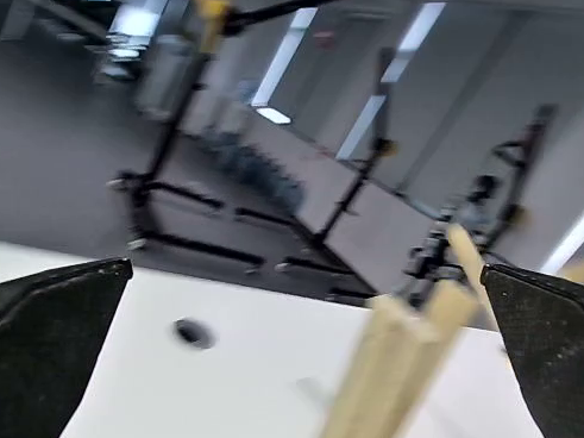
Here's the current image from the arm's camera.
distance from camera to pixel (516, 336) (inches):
3.1
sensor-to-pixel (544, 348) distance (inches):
2.7
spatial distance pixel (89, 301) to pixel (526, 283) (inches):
3.9
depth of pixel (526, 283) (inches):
3.0
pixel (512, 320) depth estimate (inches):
3.2
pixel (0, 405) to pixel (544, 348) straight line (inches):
3.9
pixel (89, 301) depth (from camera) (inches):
3.3
